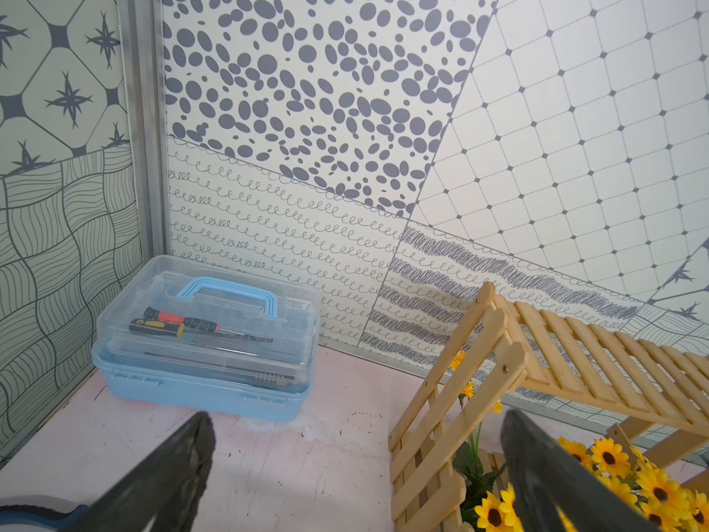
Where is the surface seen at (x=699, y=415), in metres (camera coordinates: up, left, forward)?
(-0.121, -0.299, 0.256)

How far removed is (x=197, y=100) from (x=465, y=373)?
1.536 ft

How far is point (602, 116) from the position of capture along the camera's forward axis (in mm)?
364

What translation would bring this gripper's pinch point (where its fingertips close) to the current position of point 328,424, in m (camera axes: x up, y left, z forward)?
(-0.172, 0.040, 0.353)

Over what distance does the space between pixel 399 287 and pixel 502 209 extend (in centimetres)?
20.1

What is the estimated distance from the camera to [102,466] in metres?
0.34

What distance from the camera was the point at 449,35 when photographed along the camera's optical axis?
34.3 cm

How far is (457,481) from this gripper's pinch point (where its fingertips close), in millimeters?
235

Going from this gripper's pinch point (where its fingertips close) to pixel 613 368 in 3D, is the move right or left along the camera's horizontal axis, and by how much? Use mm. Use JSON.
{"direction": "right", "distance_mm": 238}

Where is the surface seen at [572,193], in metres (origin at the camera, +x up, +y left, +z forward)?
(0.096, -0.306, 0.413)

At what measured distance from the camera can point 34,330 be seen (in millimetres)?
360

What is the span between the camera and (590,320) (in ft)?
1.67

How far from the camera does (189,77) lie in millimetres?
397

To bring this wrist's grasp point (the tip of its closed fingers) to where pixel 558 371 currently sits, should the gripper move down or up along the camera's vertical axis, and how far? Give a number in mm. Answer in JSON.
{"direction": "down", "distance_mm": 33}

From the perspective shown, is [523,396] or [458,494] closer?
[458,494]

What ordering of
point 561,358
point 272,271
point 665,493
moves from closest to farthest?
point 561,358 < point 665,493 < point 272,271

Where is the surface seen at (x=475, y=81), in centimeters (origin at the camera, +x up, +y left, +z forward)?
(21.4, -15.0, 36.2)

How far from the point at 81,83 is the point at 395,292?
484 mm

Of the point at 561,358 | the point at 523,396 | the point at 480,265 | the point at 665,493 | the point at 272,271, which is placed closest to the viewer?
the point at 561,358

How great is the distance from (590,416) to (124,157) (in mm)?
949

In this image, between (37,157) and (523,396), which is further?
(523,396)

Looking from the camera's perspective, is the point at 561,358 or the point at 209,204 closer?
the point at 561,358

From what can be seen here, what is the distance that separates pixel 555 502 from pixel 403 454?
0.37m

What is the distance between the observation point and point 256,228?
49.9cm

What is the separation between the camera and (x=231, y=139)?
432mm

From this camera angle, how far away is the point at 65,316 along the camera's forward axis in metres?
0.40

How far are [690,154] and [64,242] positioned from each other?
790mm
